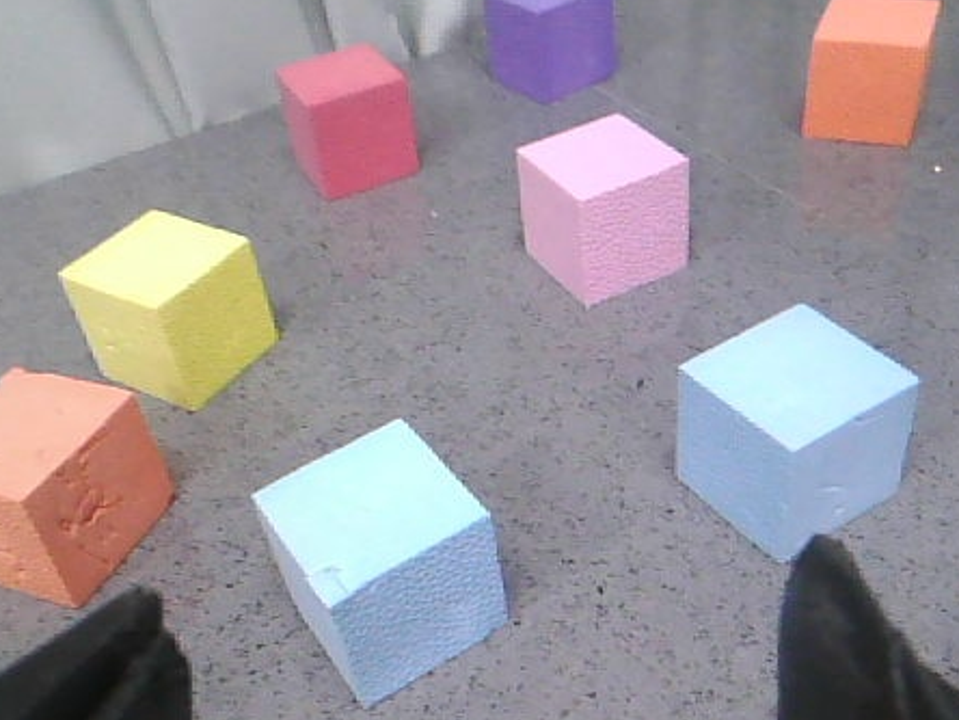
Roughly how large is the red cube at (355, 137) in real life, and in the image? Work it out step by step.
Actual size ≈ 7.9 cm
Edges: (334, 53), (369, 189)
Size in the image = sqrt((369 - 334)^2 + (189 - 53)^2) = 140 px
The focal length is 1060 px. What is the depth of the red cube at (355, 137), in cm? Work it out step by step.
Depth = focal length * actual size / size in the image = 1060 * 7.9 / 140 = 59.8 cm
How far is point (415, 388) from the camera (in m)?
0.482
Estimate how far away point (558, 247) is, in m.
0.515
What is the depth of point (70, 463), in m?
0.384
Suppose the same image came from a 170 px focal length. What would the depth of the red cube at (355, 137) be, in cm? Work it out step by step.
Depth = focal length * actual size / size in the image = 170 * 7.9 / 140 = 9.6 cm
